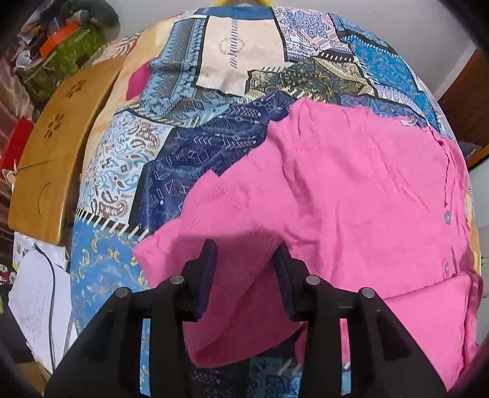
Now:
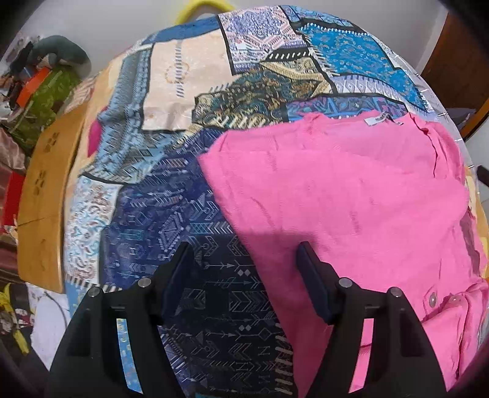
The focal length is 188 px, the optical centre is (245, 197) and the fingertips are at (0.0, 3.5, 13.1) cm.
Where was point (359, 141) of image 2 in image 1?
[396, 134]
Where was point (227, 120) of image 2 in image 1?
[295, 92]
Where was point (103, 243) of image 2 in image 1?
[143, 179]
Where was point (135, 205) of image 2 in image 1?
[199, 142]
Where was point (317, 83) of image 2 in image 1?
[362, 85]
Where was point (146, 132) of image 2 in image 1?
[200, 88]
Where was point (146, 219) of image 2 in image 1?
[208, 158]
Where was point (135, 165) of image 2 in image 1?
[188, 113]
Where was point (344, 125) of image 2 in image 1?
[387, 120]
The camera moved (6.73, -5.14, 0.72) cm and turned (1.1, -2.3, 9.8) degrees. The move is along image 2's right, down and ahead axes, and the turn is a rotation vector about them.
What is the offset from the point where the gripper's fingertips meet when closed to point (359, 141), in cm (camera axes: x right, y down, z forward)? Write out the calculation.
Same point in image 1: (396, 134)
Lens distortion: too large to triangulate
Depth by eye ≈ 13.9 cm
Right of the camera ≈ 10.2 cm
Down from the camera ≈ -5.0 cm
From the fingertips = (right, down, depth) - fingertips = (10.2, -5.0, 13.9) - (0.0, 3.5, 13.1) = (10.2, -8.5, 0.8) cm
Between the fingers? no
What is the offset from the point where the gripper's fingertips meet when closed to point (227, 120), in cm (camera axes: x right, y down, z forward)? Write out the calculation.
Same point in image 1: (295, 92)
Lens distortion: too large to triangulate
Depth by eye ≈ 19.5 cm
Right of the camera ≈ -1.9 cm
Down from the camera ≈ -8.5 cm
From the fingertips = (right, down, depth) - fingertips = (-1.9, -8.5, 19.5) - (0.0, 3.5, 13.1) = (-1.9, -12.0, 6.4) cm
Between the fingers? no
